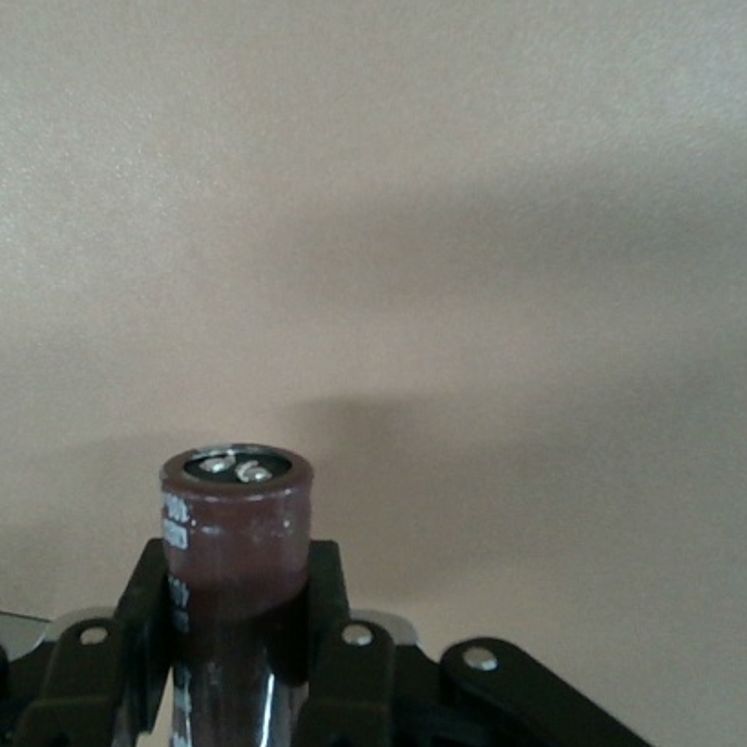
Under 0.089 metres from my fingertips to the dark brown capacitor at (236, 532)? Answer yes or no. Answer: Yes
